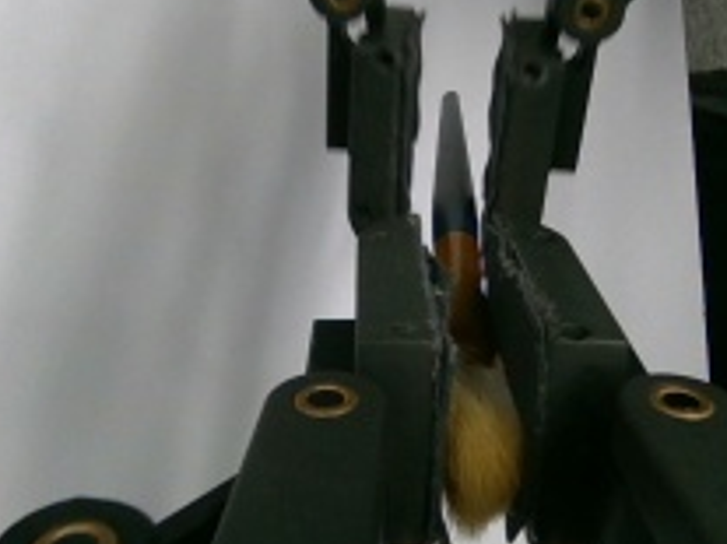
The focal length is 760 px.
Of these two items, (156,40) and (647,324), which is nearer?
(647,324)

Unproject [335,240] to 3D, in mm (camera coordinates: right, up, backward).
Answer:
(-9, 11, -249)

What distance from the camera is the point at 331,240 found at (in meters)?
0.25

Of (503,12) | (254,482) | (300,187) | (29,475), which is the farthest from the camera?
(503,12)

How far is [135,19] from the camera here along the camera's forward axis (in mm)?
271

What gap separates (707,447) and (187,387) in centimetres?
18.9

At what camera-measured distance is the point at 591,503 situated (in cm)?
8.1

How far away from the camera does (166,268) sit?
0.24 meters

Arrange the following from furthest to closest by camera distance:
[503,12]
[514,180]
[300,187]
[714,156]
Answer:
[714,156] → [503,12] → [300,187] → [514,180]

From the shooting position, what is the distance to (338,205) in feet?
0.83

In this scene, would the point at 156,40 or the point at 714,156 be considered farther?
the point at 714,156

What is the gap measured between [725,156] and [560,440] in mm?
368

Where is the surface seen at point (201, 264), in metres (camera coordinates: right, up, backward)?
(-0.051, 0.003, -0.245)

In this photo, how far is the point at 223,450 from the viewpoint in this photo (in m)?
0.23

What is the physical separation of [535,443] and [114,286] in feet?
0.62

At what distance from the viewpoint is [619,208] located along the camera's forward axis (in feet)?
0.84

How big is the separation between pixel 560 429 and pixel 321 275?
17.0cm

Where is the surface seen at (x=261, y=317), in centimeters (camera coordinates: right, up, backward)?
(-3.2, -1.4, -24.1)

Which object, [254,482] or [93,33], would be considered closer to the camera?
[254,482]

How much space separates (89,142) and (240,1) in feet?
0.25

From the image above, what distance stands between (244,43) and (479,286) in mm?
188

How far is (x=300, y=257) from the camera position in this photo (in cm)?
24.7

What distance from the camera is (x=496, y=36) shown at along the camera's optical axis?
0.27 m
